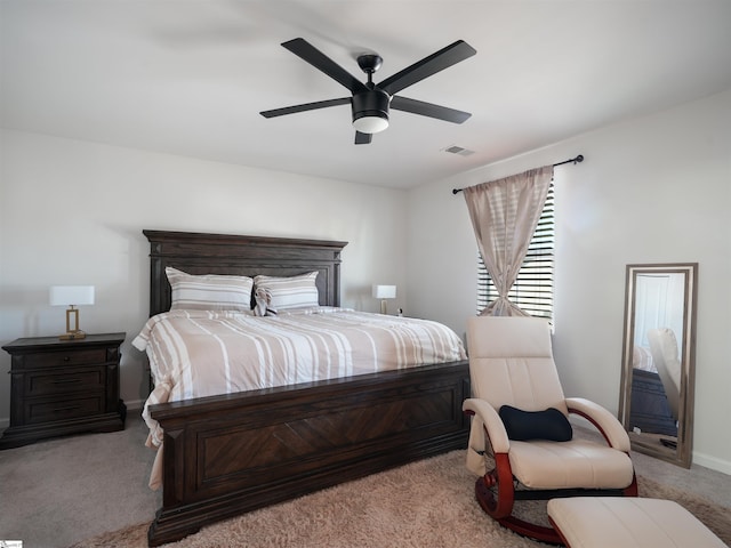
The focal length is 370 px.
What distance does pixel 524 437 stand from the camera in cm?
218

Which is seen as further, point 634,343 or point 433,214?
point 433,214

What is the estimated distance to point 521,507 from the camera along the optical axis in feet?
7.14

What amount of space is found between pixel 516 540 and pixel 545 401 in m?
0.86

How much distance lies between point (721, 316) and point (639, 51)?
6.22 ft

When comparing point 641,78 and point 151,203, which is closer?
point 641,78

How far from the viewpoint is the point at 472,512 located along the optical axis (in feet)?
6.82

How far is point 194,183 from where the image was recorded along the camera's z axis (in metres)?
4.21

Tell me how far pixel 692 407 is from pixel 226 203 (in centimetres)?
470

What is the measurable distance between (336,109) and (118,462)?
309 centimetres

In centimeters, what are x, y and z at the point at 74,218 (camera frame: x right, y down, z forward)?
(-284, -54, 365)

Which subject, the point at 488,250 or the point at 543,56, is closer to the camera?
the point at 543,56

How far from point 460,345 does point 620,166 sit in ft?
6.79

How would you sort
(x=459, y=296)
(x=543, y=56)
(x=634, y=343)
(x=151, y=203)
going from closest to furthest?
(x=543, y=56), (x=634, y=343), (x=151, y=203), (x=459, y=296)

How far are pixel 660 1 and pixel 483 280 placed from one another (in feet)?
9.76

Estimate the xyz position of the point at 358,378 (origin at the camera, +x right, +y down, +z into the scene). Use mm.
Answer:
(-49, 688, 2459)

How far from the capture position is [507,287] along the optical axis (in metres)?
3.96

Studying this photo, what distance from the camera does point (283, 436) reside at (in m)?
2.20

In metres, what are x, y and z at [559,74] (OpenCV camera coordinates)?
(1.27, -1.31, 2.46)

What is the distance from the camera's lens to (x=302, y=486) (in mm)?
2219

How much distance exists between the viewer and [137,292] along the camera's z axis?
12.8 ft

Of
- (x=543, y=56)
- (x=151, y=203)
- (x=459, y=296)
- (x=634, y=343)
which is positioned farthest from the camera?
(x=459, y=296)

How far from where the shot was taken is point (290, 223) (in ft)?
15.7
